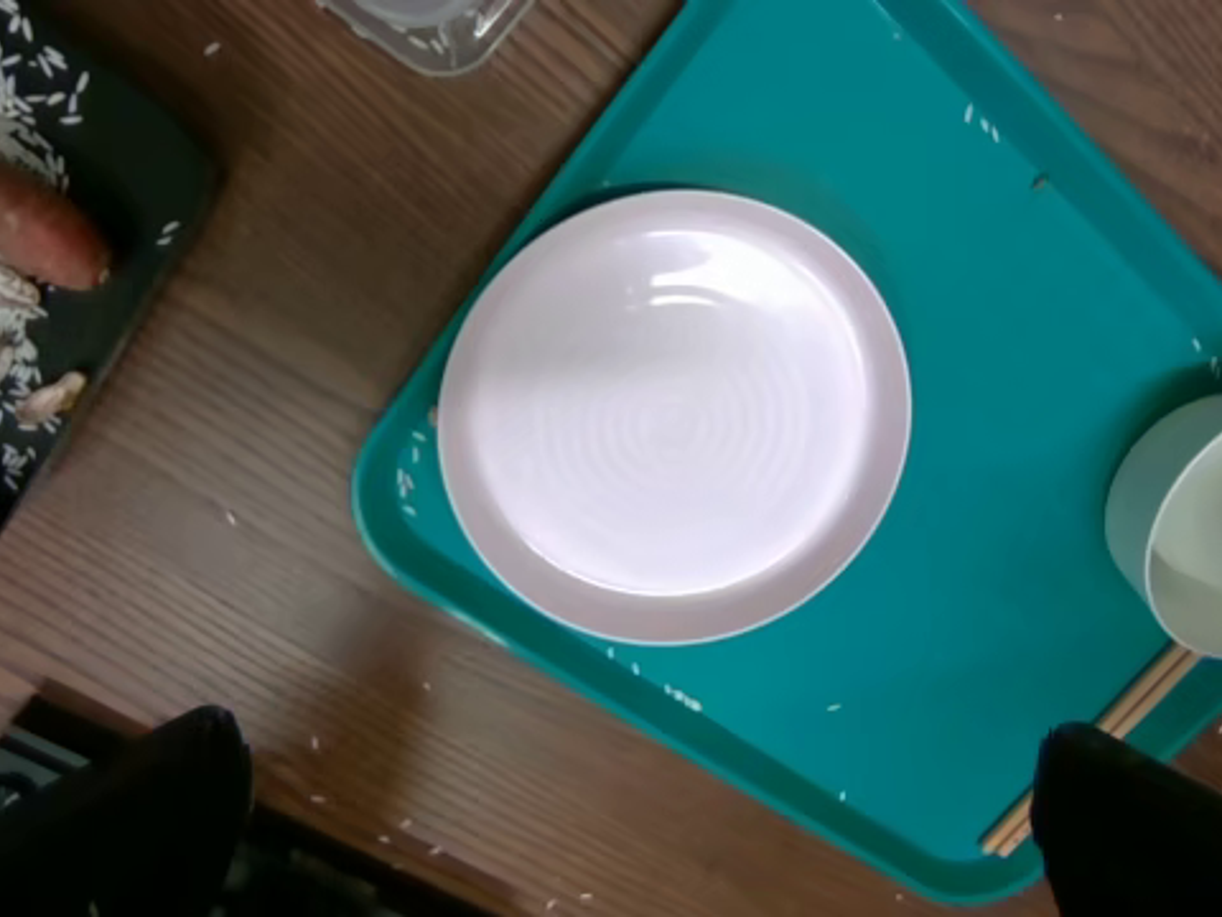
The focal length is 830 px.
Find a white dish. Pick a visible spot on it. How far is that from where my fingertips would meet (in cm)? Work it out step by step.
Where the fingertips would meet: pixel (637, 754), depth ≈ 9.5 cm
White dish: pixel (678, 396), depth ≈ 33.7 cm
Ahead = object depth - fingertip depth = 33.7 - 9.5 = 24.2 cm
Right of the fingertips ≈ 1.4 cm
Down from the fingertips ≈ -6.0 cm
Distance = sqrt(ahead^2 + right^2 + down^2) = sqrt(24.2^2 + 1.4^2 + (-6.0)^2) = 25.0 cm
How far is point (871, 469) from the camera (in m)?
0.349
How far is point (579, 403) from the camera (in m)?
0.333
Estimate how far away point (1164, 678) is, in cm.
41.7
